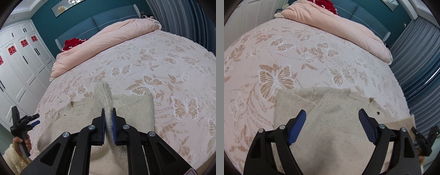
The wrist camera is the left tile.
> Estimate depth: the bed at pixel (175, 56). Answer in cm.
35.4 cm or so.
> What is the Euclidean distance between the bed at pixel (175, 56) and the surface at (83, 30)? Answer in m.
About 1.734 m, straight-line.
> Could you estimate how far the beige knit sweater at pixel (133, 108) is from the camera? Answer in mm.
That's 251 mm.
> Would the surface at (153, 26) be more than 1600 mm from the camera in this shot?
nope
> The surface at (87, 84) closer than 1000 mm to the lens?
yep
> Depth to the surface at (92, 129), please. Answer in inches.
Looks like 2.9 in.
